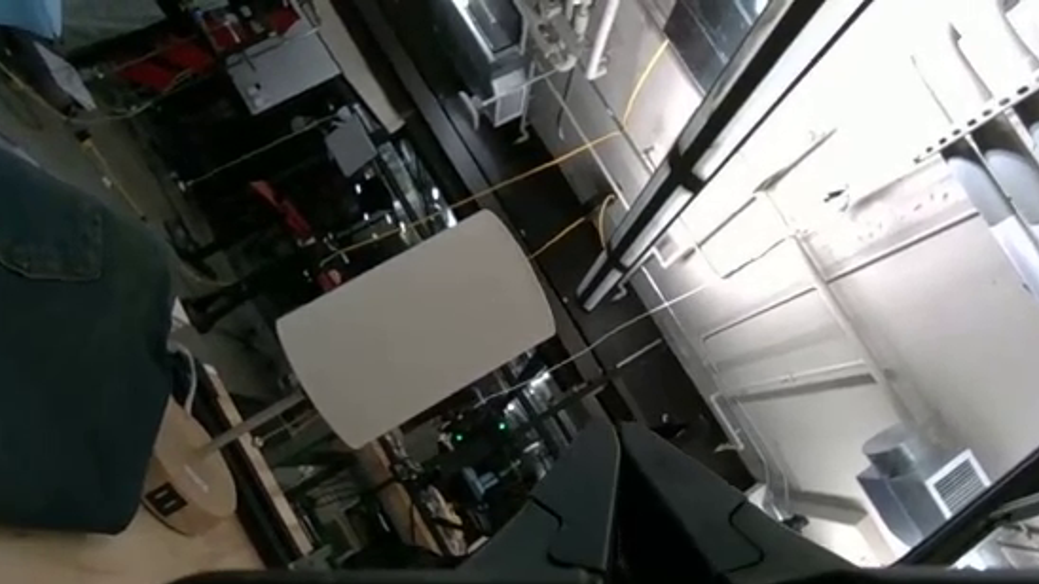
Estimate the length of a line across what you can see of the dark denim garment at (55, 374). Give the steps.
Real span ≈ 23.4 cm
Edges: (55, 179), (55, 528)
Apparent span = 528 - 179 = 349 px
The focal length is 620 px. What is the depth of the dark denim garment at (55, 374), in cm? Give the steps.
Depth = focal length × real span / apparent span = 620 × 23.4 / 349 = 41.6 cm
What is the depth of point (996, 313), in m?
2.42
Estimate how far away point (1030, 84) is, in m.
1.58
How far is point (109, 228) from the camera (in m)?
0.44
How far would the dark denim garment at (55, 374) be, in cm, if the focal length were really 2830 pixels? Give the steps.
Depth = focal length × real span / apparent span = 2830 × 23.4 / 349 = 189.7 cm
